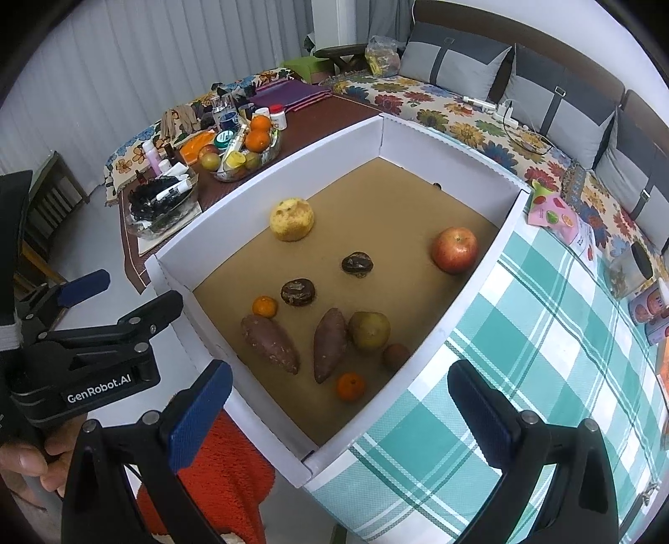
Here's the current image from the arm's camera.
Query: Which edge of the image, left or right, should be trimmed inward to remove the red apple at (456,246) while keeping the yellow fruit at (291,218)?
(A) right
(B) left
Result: (A) right
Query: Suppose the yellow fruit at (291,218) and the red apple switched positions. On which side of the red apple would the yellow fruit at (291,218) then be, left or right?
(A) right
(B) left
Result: (A) right
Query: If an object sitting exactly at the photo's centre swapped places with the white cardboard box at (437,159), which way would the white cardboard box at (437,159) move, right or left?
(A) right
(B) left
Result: (B) left
